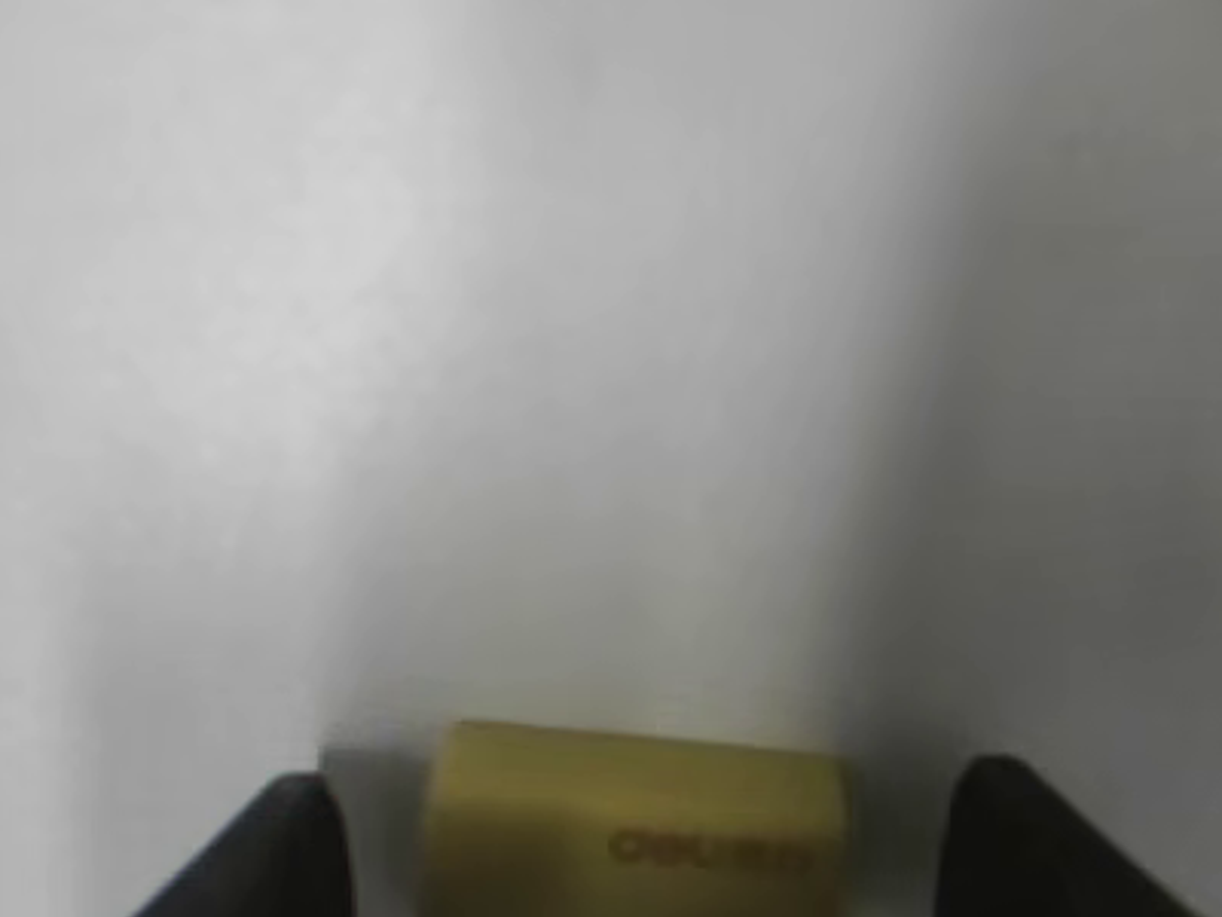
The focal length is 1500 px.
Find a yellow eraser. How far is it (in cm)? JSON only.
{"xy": [633, 884], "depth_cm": 10.9}
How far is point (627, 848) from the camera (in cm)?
10.8
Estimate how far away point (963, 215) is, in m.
0.100
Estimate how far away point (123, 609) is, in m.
0.112
